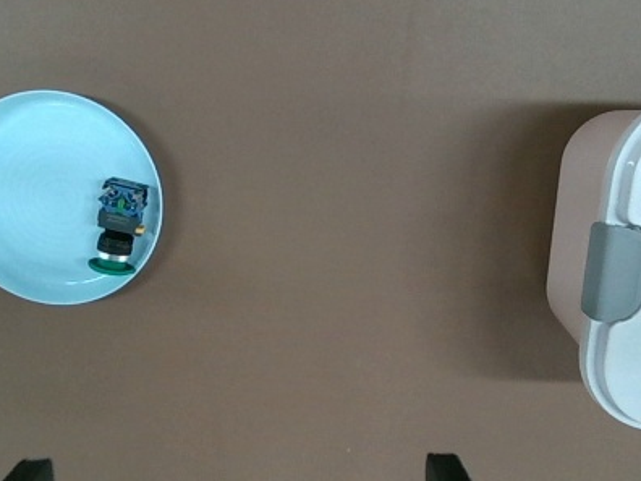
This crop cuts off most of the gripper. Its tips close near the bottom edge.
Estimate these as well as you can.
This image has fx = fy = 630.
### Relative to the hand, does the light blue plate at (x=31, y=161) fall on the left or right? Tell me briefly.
Left, judging by the image.

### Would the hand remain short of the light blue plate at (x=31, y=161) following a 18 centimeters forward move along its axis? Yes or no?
yes

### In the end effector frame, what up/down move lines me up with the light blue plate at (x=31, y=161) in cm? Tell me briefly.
Just 8.7 centimeters up.

